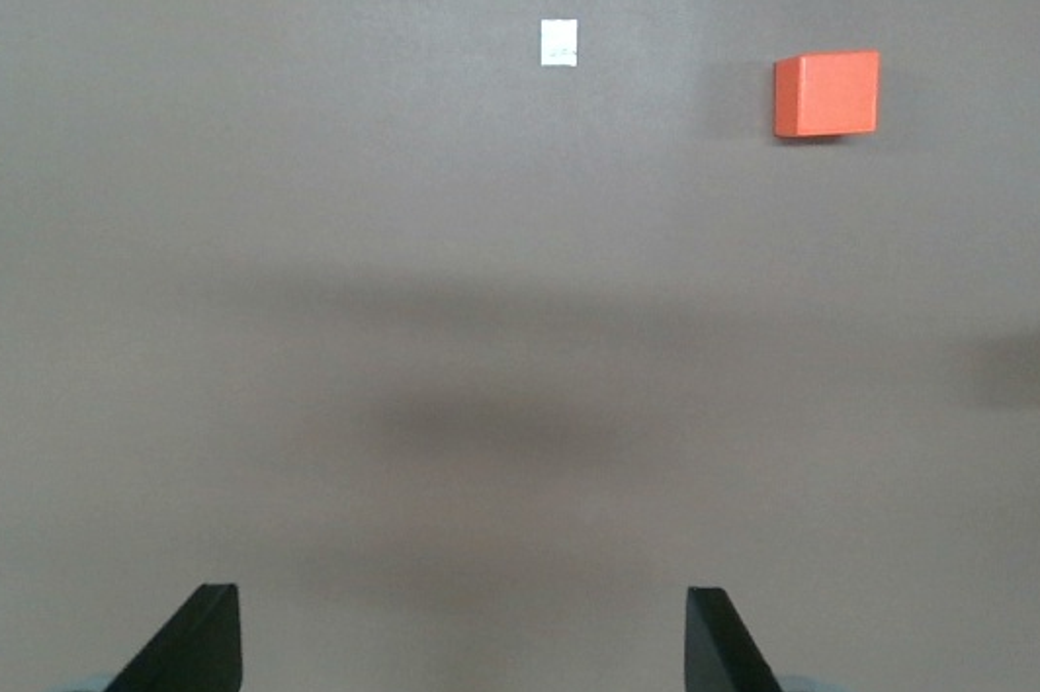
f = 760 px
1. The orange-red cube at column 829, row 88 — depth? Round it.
approx. 18 inches
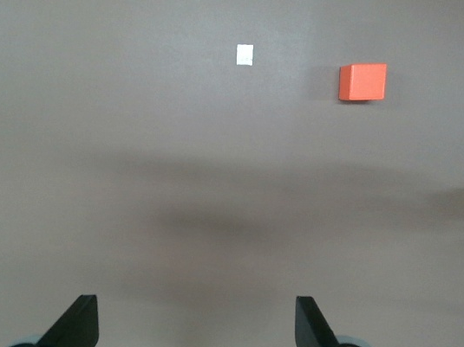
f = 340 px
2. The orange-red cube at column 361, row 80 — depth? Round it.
approx. 18 inches
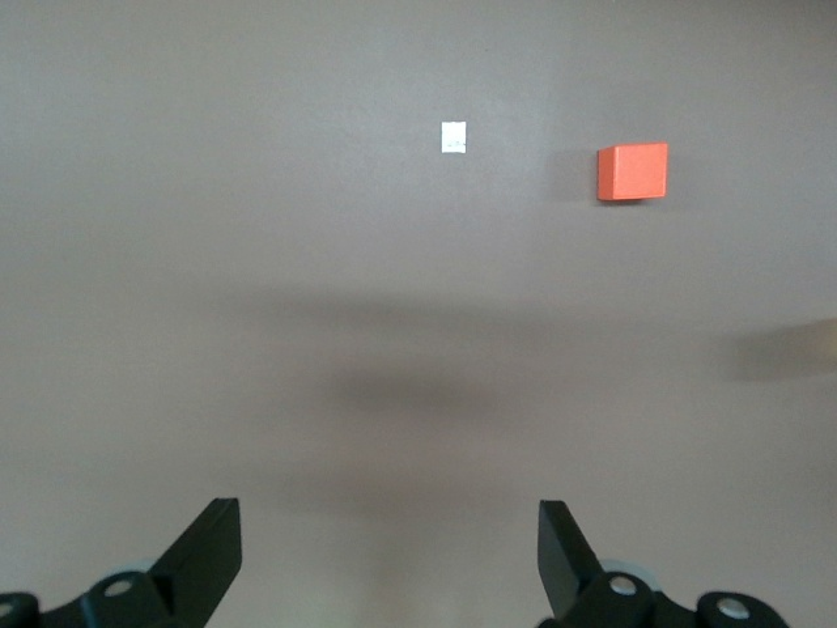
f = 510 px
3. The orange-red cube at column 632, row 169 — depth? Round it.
approx. 18 inches
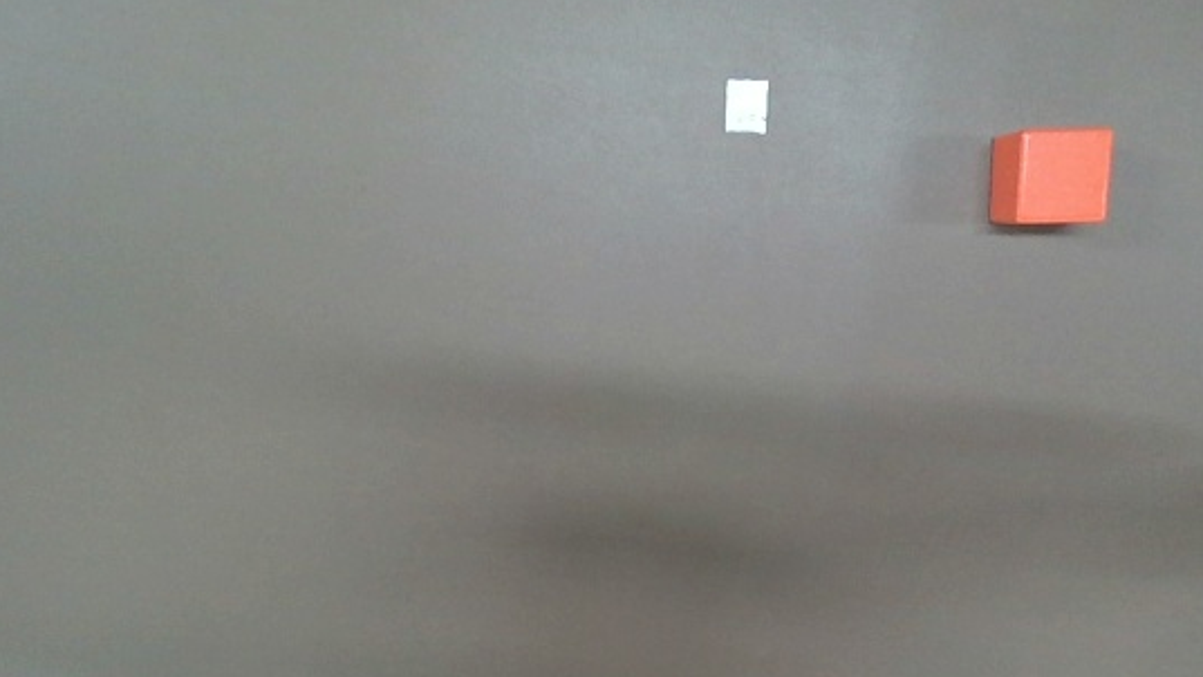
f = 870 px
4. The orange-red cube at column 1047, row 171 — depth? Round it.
approx. 18 inches
